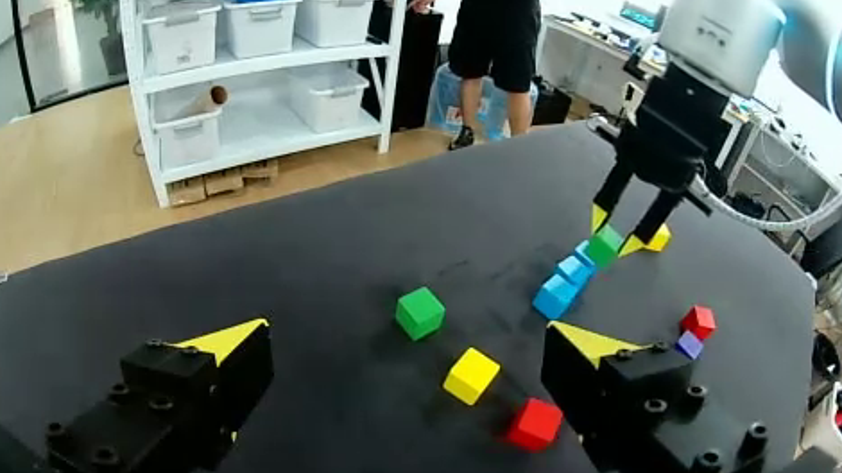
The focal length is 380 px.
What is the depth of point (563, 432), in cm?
24.4
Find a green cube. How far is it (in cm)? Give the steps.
Pixel: (418, 310)
Endpoints: (399, 323), (441, 302)
Apparent span = √((441 − 399)² + (323 − 302)²) = 47 px
Real span ≈ 4.0 cm
Distance from the camera = focal length × real span ÷ apparent span = 380 × 4.0 ÷ 47 = 32.3 cm
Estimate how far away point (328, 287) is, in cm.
34.3
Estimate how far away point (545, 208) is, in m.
0.498
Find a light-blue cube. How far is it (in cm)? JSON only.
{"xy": [558, 292], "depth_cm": 33.5}
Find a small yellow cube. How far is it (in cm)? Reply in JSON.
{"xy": [470, 377], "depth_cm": 25.7}
